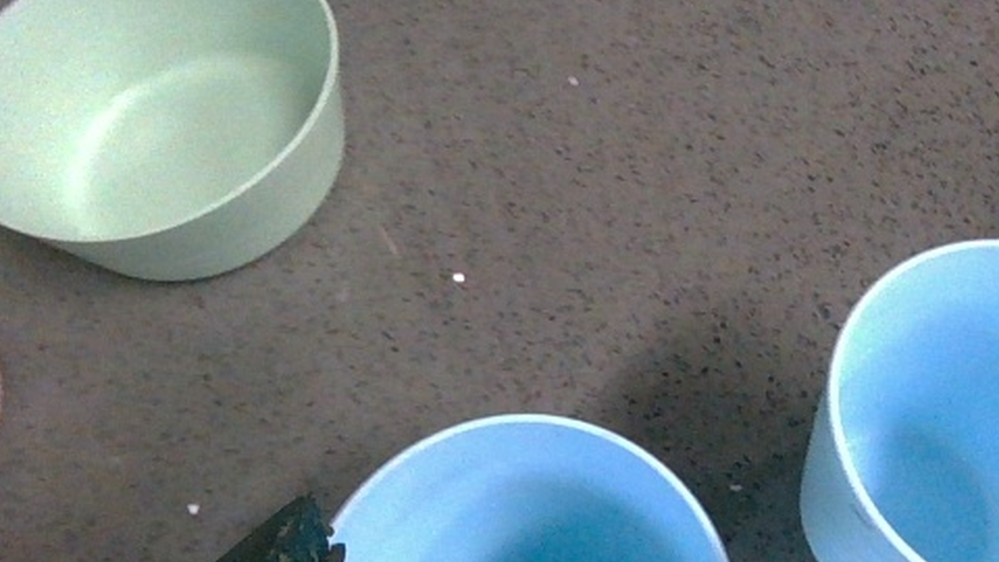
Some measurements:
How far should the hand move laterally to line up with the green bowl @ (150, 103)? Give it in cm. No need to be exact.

16cm to the left.

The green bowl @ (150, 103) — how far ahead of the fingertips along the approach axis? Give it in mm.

220mm from the fingertips.

